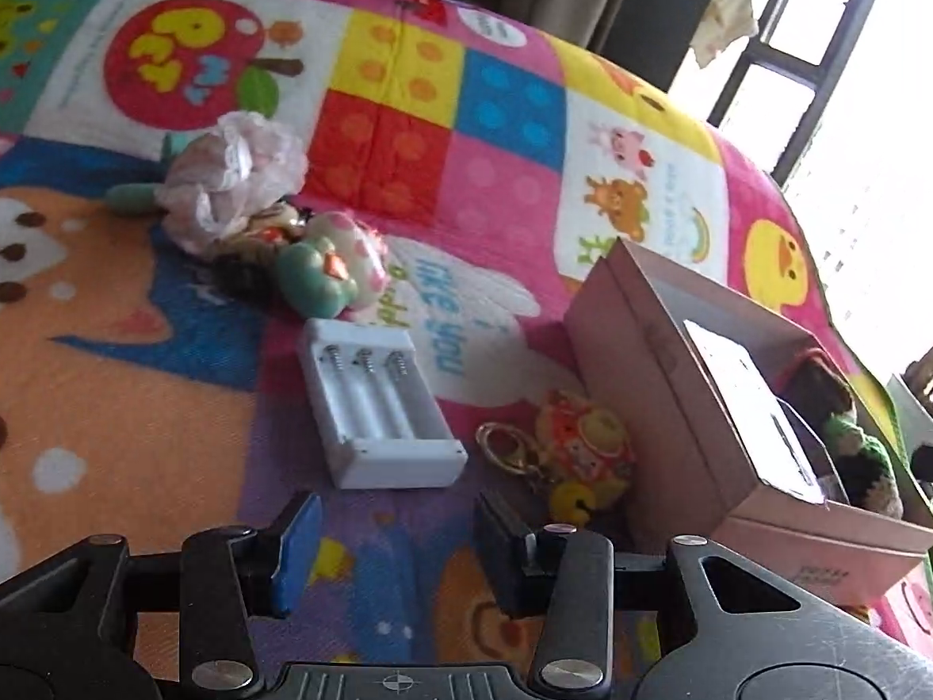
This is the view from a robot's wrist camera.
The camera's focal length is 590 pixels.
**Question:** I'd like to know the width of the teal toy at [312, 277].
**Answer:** 3.1 cm.

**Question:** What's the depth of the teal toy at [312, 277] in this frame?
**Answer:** 25.1 cm.

